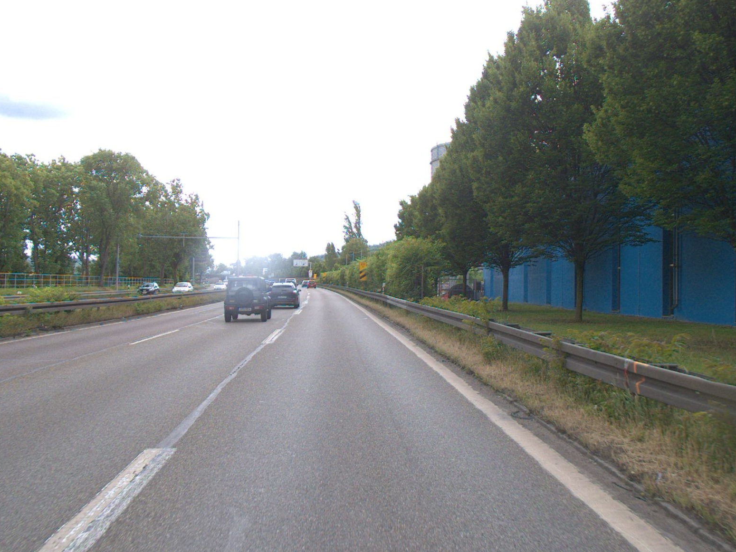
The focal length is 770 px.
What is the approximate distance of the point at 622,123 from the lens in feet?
61.5

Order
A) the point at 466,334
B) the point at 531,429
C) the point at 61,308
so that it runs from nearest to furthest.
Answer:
the point at 531,429 < the point at 466,334 < the point at 61,308

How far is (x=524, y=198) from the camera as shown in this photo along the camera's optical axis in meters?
29.7

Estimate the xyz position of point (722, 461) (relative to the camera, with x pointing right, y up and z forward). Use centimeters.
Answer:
(262, -130, 573)

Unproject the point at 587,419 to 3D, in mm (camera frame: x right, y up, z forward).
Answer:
(2198, -1368, 7724)

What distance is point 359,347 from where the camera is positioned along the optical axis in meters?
17.6

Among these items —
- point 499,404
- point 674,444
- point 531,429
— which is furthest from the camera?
point 499,404

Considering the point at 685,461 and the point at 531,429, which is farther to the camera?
the point at 531,429

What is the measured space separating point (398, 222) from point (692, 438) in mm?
65455

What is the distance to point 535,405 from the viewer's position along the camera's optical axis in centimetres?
869

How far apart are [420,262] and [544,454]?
2533 centimetres

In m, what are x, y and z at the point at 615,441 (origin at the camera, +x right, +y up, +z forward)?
(2.16, -1.37, 6.73)

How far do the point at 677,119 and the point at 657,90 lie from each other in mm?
1433

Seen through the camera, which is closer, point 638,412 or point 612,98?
point 638,412

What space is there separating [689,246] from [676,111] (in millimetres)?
17262

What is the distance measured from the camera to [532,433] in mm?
7798

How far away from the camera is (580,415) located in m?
8.03

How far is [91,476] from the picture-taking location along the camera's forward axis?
5992mm

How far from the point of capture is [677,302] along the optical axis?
34.5 metres

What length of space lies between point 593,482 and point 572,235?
26.0 metres

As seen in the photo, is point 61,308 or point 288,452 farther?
point 61,308

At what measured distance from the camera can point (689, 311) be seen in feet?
110

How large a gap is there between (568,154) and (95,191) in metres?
61.2
